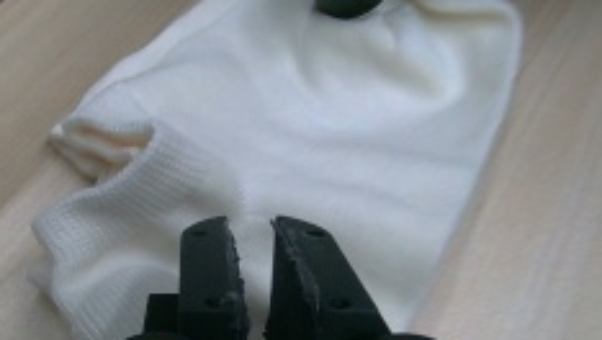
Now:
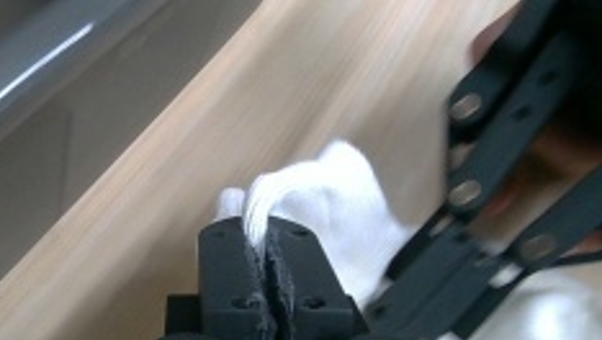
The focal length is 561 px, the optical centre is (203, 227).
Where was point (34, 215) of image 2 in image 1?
out of view
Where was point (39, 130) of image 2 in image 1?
out of view
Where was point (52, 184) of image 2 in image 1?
out of view
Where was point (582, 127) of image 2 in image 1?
out of view
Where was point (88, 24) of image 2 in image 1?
out of view
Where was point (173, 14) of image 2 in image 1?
out of view
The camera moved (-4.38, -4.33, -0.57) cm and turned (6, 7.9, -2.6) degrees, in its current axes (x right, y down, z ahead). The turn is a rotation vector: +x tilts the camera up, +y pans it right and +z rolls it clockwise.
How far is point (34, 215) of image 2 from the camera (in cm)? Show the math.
In image 1: out of view, so can't triangulate
Depth ≈ 13.8 cm
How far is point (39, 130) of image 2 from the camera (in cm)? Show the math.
In image 1: out of view, so can't triangulate
Depth ≈ 11.0 cm
